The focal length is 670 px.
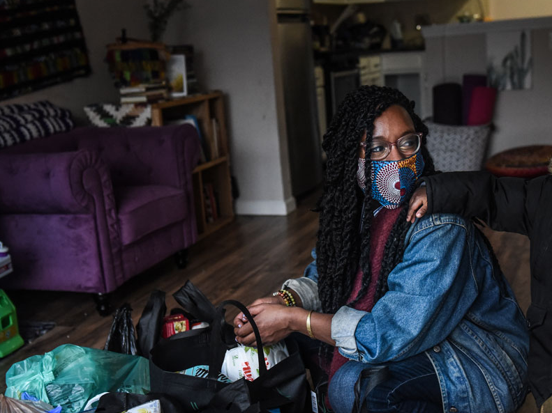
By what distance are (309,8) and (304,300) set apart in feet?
12.3

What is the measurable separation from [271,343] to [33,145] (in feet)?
7.05

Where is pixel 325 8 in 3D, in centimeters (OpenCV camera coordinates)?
(51, -204, 686)

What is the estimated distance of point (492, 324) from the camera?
1449mm

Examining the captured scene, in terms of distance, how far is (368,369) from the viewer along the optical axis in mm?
1393

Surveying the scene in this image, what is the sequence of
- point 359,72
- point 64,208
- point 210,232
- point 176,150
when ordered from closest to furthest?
point 64,208
point 176,150
point 210,232
point 359,72

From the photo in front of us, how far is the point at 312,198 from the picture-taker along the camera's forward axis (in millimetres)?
4993

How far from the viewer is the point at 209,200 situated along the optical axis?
4.27 m

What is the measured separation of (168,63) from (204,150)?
575mm

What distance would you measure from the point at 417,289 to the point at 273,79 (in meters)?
3.24

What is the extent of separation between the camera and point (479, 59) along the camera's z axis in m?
3.84

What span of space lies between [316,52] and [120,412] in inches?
177

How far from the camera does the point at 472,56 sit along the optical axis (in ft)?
12.6

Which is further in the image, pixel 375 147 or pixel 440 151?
pixel 440 151

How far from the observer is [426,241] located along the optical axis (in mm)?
1377

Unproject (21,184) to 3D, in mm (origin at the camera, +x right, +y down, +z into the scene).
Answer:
(-1027, -87, 2764)

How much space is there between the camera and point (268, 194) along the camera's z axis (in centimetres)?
459

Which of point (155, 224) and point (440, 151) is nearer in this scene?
point (155, 224)

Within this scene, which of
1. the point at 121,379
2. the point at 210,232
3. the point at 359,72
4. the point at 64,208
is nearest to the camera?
the point at 121,379

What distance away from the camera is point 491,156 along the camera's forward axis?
393 centimetres

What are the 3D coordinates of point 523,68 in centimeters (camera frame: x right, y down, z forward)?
(142, -79, 377)

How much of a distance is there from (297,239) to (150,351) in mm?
2293
